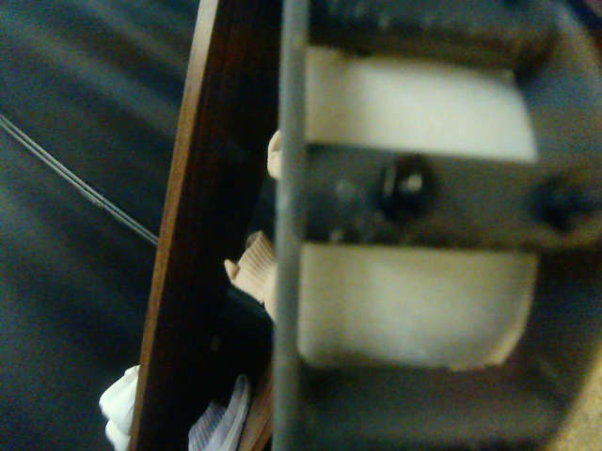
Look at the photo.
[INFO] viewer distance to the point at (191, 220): 8.9in
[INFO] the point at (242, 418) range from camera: 12.5in
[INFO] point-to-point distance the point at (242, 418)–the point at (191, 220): 9.8in
